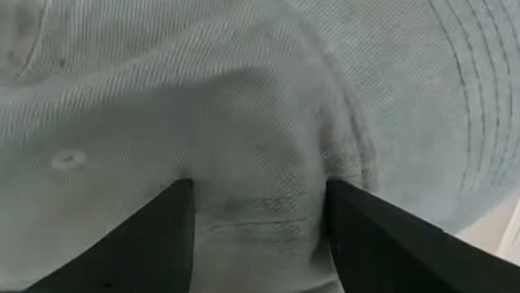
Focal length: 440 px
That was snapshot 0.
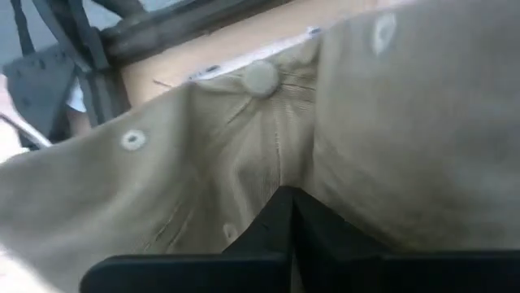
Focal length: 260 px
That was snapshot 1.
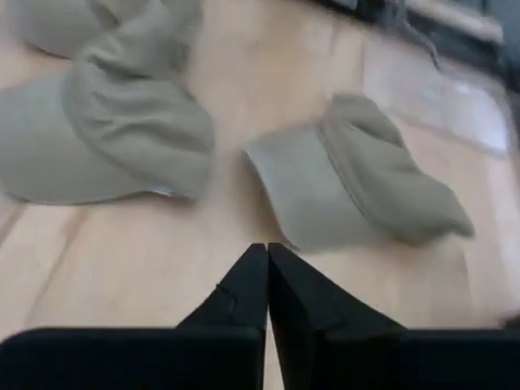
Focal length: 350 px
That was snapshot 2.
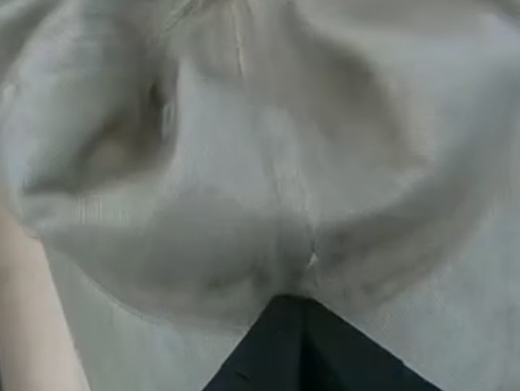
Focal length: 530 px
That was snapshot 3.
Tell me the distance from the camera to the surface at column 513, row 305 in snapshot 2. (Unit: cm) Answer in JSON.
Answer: {"result_cm": 37.6}
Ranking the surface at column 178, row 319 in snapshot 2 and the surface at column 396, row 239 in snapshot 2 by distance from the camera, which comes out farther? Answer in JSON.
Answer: {"result": "surface at column 396, row 239 in snapshot 2"}
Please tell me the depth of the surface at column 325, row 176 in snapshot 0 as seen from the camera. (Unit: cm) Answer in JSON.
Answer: {"result_cm": 11.3}
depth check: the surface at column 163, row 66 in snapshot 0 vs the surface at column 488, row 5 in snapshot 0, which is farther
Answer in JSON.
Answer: {"result": "surface at column 488, row 5 in snapshot 0"}
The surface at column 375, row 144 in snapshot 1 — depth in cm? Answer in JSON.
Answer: {"result_cm": 10.6}
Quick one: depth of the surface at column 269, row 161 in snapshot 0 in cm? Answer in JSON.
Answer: {"result_cm": 10.7}
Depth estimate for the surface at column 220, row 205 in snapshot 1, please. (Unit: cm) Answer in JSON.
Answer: {"result_cm": 13.0}
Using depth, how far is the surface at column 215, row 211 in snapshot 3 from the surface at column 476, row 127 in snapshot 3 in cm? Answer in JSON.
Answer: {"result_cm": 5.6}
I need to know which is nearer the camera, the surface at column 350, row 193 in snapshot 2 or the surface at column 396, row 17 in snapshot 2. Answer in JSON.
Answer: {"result": "surface at column 350, row 193 in snapshot 2"}
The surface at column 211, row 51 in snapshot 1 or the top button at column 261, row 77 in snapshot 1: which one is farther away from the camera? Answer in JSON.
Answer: {"result": "surface at column 211, row 51 in snapshot 1"}
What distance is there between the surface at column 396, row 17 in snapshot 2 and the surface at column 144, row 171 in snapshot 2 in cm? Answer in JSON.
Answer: {"result_cm": 52.0}
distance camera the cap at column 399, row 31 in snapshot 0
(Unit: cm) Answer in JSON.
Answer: {"result_cm": 11.9}
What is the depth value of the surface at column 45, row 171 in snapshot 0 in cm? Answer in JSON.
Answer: {"result_cm": 10.6}
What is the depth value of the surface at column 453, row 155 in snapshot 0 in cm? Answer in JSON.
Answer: {"result_cm": 13.5}
